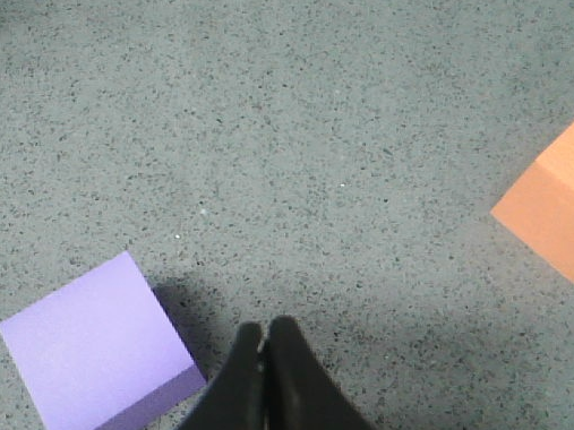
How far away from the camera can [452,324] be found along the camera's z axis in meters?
0.303

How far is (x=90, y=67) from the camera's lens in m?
0.358

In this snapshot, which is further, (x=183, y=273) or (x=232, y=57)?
(x=232, y=57)

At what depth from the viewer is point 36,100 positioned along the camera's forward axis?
34.6 centimetres

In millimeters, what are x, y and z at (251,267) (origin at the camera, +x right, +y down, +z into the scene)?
(-20, 29, 309)

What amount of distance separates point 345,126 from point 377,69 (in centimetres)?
5.0

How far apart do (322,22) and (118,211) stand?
18.9 cm

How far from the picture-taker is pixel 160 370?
227mm

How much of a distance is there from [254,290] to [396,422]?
98 mm

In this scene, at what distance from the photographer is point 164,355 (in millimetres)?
230

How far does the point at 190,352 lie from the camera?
0.289 meters

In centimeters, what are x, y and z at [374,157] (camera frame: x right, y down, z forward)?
(5.3, -3.5, 34.2)

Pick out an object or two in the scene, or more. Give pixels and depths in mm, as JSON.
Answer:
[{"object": "purple cube", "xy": [99, 351], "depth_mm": 229}, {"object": "orange cube", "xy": [573, 208], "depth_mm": 278}]

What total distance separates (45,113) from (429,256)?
24.6 cm

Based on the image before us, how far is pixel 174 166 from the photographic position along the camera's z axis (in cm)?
33.2

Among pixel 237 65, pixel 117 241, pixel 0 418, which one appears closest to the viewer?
pixel 0 418

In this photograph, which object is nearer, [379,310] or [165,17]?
[379,310]

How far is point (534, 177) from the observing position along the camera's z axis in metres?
0.284
